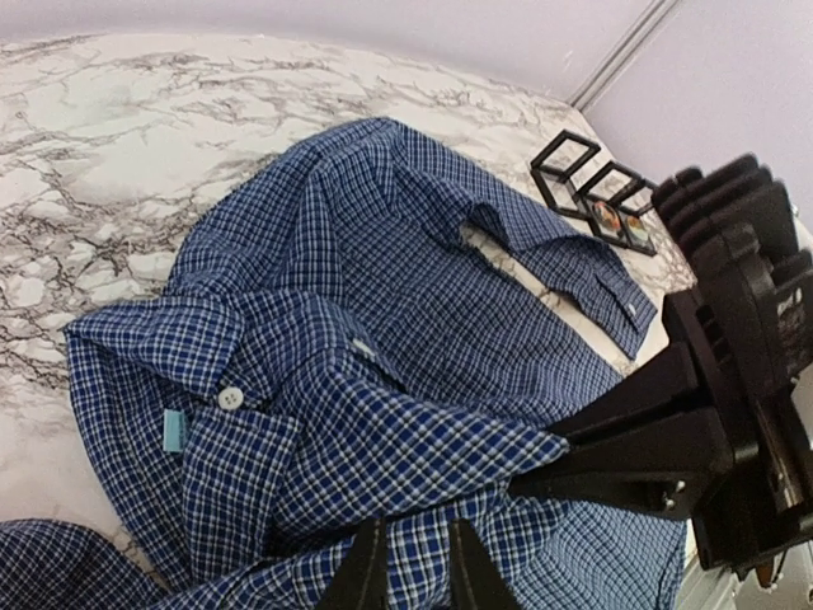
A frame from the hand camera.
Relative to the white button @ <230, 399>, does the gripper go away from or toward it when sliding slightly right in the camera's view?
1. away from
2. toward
1

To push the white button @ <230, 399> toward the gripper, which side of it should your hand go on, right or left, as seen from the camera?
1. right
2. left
2

